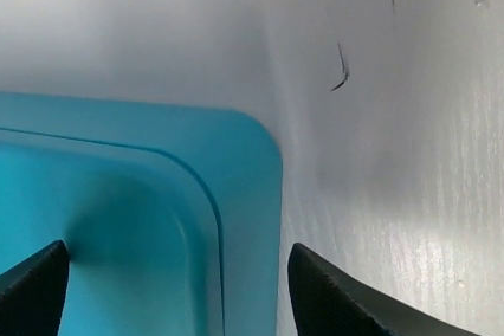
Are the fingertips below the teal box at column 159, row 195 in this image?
yes
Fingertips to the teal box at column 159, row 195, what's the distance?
around 1.2 inches
